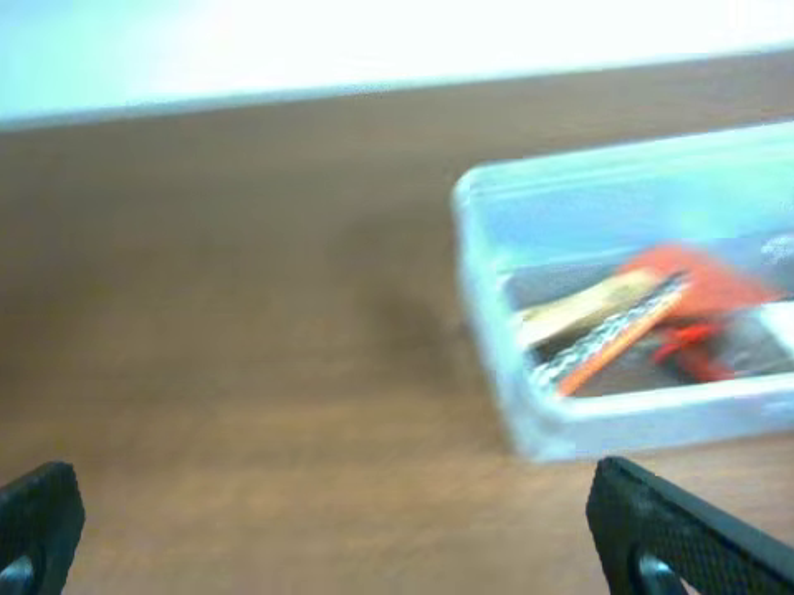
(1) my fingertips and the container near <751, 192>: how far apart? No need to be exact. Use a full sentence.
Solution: The separation between the fingertips and the container measures 45 cm.
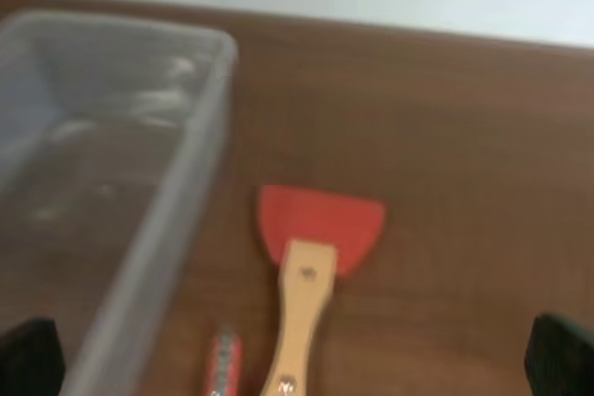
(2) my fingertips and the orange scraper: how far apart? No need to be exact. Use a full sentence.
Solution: The separation between the fingertips and the orange scraper measures 27 cm.
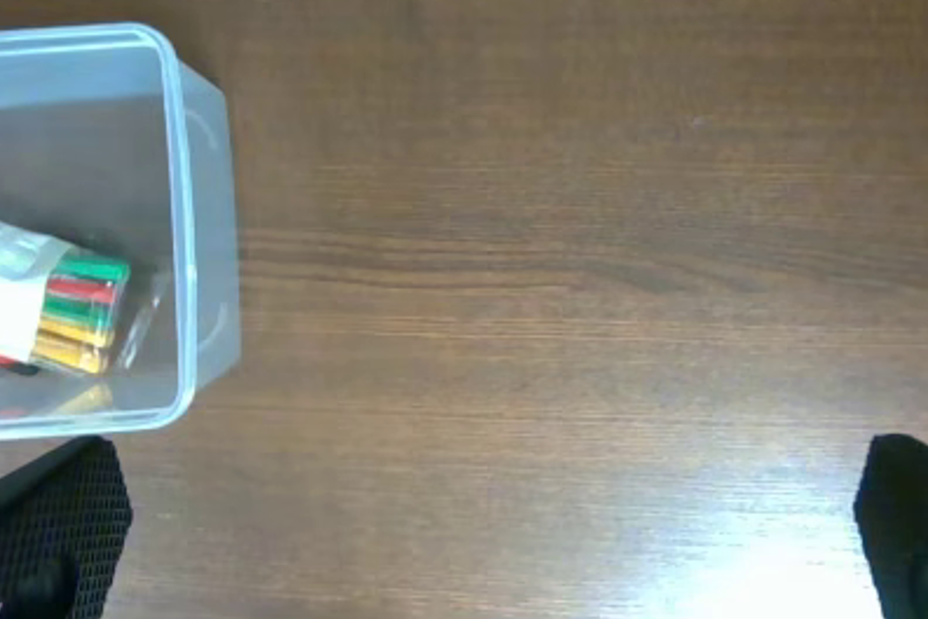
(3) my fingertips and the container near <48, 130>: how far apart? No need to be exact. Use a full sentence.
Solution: The separation between the fingertips and the container near <48, 130> measures 45 cm.
